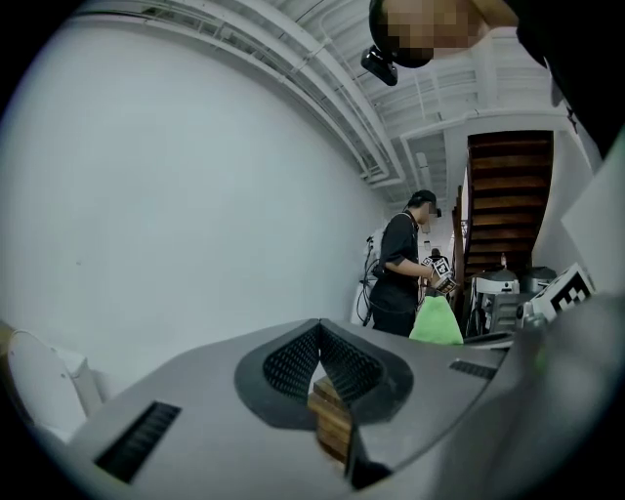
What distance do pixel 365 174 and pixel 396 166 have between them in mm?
446

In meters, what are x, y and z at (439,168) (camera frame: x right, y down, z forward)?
(1.963, -1.265, 1.722)

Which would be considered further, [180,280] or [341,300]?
[341,300]

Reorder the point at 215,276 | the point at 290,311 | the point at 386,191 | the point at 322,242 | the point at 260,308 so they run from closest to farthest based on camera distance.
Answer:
1. the point at 215,276
2. the point at 260,308
3. the point at 290,311
4. the point at 322,242
5. the point at 386,191

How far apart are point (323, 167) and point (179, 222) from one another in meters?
1.287

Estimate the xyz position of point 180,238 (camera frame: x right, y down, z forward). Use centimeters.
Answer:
(-63.4, -4.8, 55.2)

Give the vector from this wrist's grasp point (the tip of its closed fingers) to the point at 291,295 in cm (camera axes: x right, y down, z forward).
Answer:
(-17.0, 27.4, 89.1)

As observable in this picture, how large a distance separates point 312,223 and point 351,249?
0.629 metres

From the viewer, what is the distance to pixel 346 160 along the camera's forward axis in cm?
169.7

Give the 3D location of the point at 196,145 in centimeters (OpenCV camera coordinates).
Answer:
(-64.3, -56.3, 57.6)

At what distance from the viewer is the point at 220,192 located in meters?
0.696

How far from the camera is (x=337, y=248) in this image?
4.672 ft

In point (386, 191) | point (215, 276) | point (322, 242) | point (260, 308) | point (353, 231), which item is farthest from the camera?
point (386, 191)

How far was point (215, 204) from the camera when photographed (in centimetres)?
67.8

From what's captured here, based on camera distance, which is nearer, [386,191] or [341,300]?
[341,300]

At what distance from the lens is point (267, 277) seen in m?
0.880

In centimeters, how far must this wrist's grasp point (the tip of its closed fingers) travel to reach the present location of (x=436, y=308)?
13.9

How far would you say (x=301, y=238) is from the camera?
3.613 feet

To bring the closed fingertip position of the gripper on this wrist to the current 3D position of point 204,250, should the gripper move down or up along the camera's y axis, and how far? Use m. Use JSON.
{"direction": "up", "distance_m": 0.046}

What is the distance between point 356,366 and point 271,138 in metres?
1.299

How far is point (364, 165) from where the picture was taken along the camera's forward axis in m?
1.757

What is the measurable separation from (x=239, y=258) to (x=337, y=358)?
809mm

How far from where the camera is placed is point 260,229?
86.6 cm

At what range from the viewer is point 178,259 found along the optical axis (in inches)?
21.36

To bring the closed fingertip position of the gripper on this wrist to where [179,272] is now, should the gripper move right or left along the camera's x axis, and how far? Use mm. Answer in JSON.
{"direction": "left", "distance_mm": 640}

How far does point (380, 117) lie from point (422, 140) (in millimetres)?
654

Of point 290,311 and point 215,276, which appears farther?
point 290,311
